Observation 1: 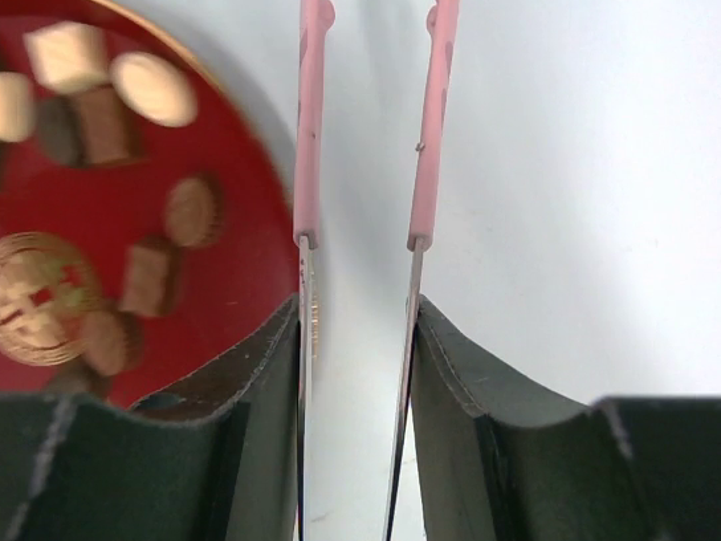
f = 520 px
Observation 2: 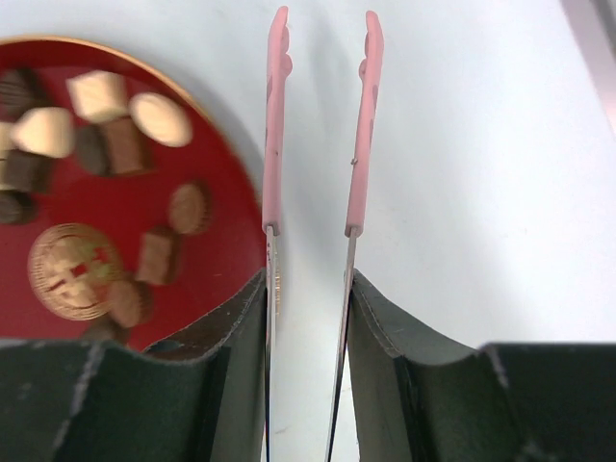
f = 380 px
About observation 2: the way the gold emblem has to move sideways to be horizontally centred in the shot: right.
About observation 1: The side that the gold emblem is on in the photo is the left.
